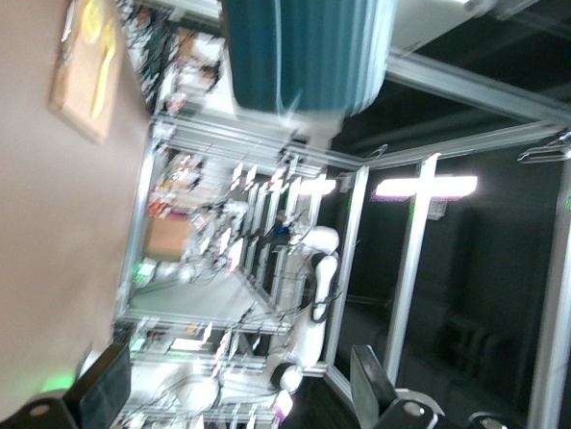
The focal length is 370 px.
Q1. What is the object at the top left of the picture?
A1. It's a light brown wooden board with yellow utensil-like items on it.

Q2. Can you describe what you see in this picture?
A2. Your two dark gripper fingers are at the bottom edge, with a tan surface on the left, a ribbed teal container at the top, and a white robot arm among metal frames and bright lights in the background.

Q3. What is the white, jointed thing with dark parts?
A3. It's a robot arm.

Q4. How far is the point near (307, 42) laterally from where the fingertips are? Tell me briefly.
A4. 39 mm right.

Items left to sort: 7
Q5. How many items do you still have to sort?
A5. 7 items

